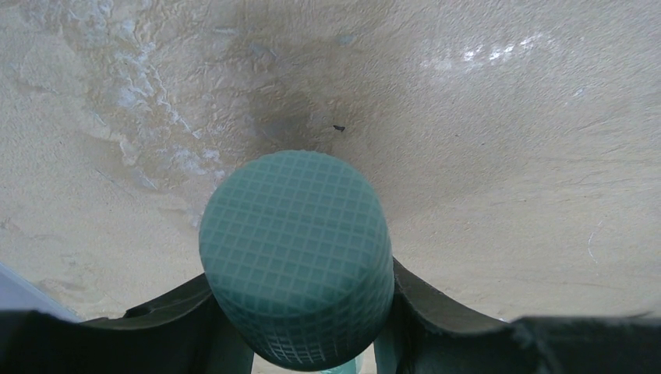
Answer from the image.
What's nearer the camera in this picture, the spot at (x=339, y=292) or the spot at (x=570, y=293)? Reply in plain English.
Of the spot at (x=570, y=293) and the spot at (x=339, y=292), the one nearer the lens is the spot at (x=339, y=292).
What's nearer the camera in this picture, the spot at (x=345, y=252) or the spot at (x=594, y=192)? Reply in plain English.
Of the spot at (x=594, y=192) and the spot at (x=345, y=252), the one nearer the lens is the spot at (x=345, y=252).
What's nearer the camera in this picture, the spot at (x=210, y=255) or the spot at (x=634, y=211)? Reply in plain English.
Of the spot at (x=634, y=211) and the spot at (x=210, y=255), the one nearer the lens is the spot at (x=210, y=255).
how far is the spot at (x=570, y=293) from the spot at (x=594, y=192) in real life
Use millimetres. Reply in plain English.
The distance of the spot at (x=594, y=192) from the spot at (x=570, y=293) is about 88 mm.
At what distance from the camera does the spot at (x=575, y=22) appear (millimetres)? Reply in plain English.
The image puts the spot at (x=575, y=22) at a depth of 92 mm.
